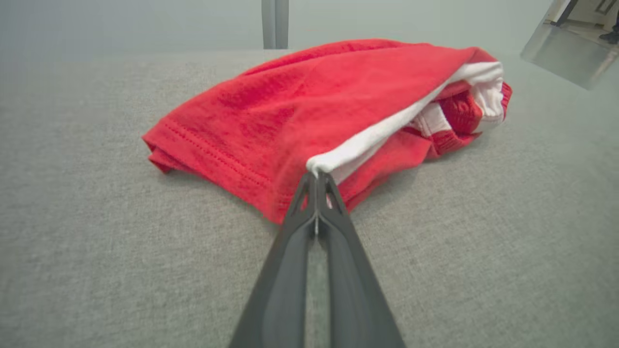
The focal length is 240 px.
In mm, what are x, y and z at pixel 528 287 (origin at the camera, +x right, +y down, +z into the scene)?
(132, 74, 135)

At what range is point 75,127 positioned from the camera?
16.8cm

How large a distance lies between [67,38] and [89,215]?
1.846ft

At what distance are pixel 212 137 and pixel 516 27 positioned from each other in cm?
113.2

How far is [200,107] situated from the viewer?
0.140 meters

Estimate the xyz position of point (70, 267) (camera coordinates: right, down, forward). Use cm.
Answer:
(-11.4, 4.9, 10.6)

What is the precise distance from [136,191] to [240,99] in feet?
0.270

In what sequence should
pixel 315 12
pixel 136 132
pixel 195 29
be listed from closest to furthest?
1. pixel 136 132
2. pixel 195 29
3. pixel 315 12

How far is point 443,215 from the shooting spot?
0.510 feet

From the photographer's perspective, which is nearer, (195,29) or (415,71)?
(415,71)

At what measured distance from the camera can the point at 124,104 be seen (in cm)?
19.3

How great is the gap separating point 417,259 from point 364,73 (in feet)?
0.373

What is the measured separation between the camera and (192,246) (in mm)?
121

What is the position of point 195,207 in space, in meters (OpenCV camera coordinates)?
(-0.066, 0.024, 0.135)

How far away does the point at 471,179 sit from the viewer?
185mm

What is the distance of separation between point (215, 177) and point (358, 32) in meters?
0.655

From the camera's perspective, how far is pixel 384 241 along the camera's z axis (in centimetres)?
13.6

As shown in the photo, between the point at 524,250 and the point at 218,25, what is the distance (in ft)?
2.077

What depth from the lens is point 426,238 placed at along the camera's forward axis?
0.467 ft

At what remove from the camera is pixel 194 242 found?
122mm

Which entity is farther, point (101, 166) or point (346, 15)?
point (346, 15)

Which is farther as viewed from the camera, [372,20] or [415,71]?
[372,20]

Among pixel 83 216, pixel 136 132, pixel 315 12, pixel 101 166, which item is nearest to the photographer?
pixel 83 216
